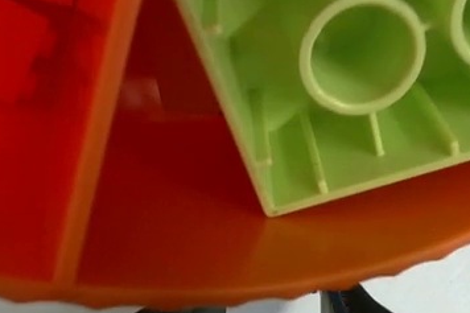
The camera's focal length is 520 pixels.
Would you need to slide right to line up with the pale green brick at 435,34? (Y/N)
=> Y
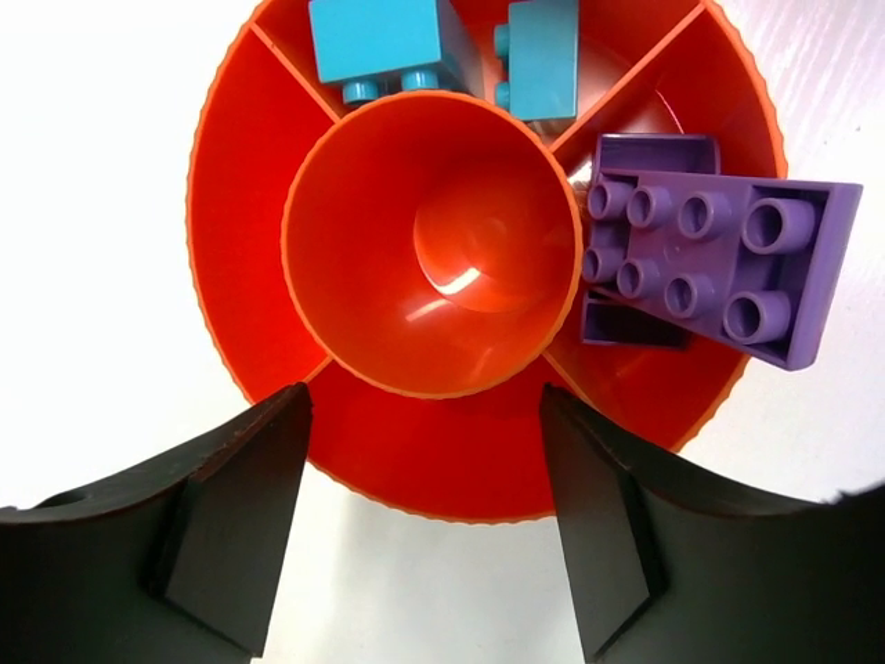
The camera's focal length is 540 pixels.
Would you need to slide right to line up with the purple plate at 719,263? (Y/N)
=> Y
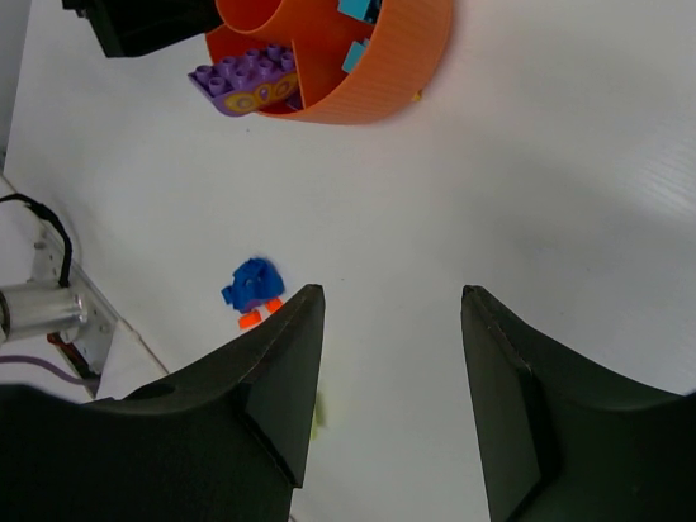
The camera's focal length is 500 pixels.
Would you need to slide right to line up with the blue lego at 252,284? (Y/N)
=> N
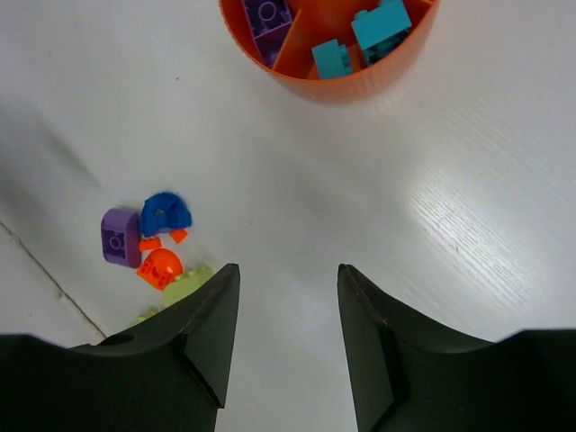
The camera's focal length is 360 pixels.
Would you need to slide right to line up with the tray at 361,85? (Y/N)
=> Y
